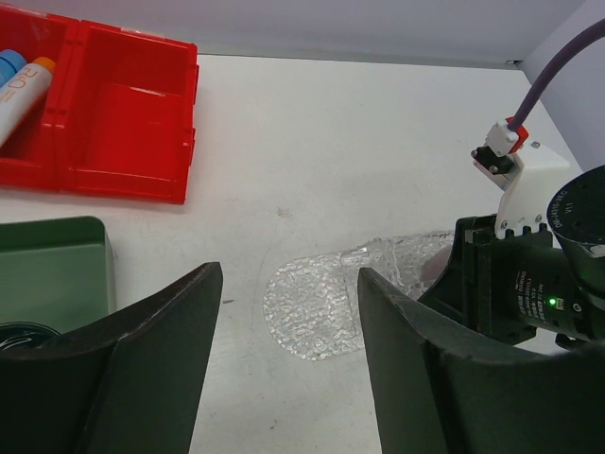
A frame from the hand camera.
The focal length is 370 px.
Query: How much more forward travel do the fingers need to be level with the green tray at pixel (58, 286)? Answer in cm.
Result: About 9.7 centimetres.
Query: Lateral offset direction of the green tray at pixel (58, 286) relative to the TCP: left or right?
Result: Left.
